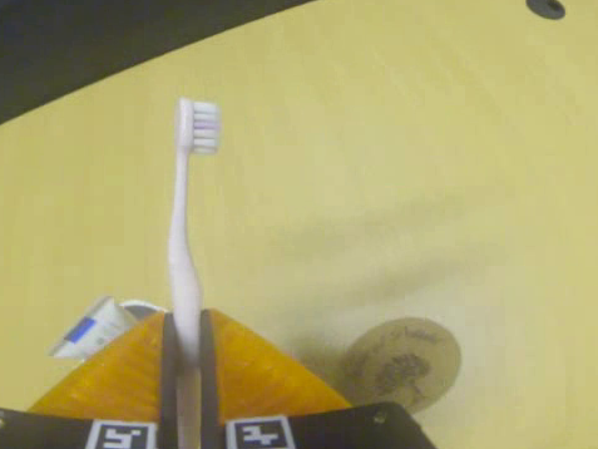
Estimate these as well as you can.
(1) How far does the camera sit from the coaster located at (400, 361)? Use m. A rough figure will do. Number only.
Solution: 0.30
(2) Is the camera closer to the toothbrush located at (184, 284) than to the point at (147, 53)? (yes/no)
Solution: Yes
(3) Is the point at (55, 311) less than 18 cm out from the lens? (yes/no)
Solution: No
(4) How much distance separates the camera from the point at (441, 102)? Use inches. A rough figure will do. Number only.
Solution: 15
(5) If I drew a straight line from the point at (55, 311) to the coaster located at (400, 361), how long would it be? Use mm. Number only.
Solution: 338
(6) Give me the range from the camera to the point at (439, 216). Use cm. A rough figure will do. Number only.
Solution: 34
